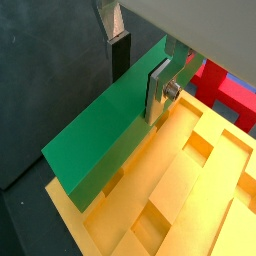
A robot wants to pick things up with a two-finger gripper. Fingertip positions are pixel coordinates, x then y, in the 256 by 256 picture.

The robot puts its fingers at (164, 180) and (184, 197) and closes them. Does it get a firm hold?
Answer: No

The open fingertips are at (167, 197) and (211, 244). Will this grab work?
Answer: No

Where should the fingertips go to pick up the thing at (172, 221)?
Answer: [[157, 168], [195, 206]]

